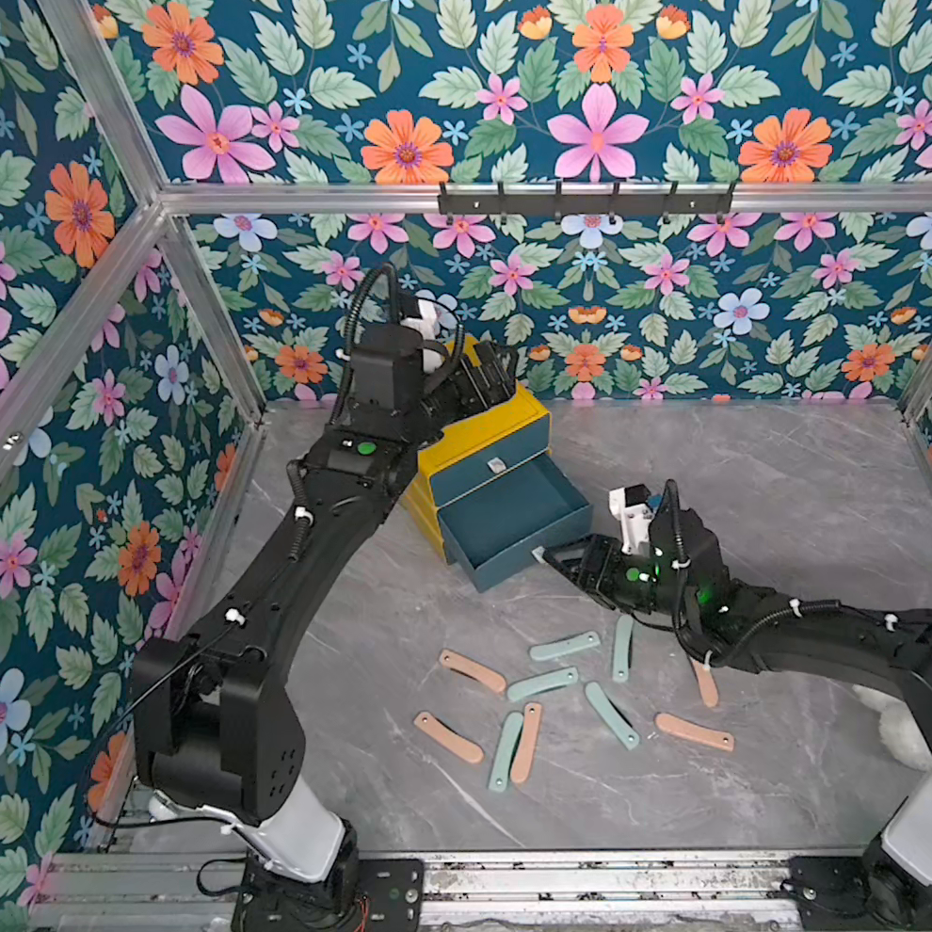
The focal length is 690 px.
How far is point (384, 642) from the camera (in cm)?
94.6
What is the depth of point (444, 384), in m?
0.72
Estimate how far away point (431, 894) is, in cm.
76.1
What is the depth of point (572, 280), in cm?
107.4
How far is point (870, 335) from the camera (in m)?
1.15
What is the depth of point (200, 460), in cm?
111.5
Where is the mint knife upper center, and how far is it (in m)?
(590, 640), 0.938 m
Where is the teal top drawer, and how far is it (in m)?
(480, 467), 0.881 m
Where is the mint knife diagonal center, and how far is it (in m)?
(624, 730), 0.866 m
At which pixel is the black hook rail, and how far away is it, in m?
(674, 203), 0.914 m
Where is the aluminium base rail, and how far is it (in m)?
(471, 896), 0.763 m
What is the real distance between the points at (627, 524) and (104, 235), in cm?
74.9
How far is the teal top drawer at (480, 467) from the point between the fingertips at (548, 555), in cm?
14.2
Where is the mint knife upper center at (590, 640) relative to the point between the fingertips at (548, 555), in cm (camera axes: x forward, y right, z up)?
8.3, 5.8, -12.6
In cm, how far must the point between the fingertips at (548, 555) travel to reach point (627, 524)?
11.2
